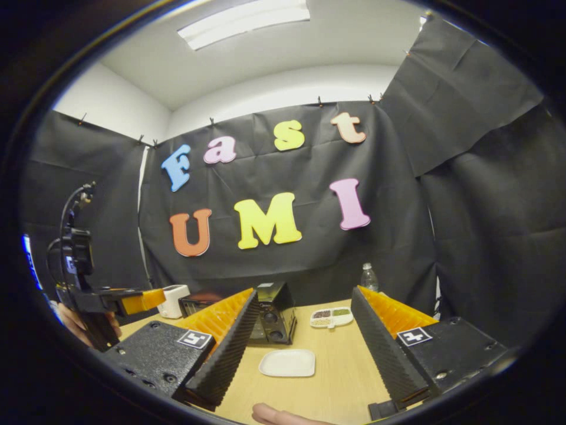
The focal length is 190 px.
Compare the depth of the point at [322, 342] and the point at [272, 222]. Which is farther? Reply in plain English. Comparing the point at [272, 222] and the point at [322, 342], the more distant object is the point at [272, 222].
the camera and the point at [271, 124] less than 200cm apart? yes
How far from the point at [272, 222] is the point at [164, 259]? Reply in plain English. From the point at [164, 259] to the point at [272, 222] it is 77.9cm.
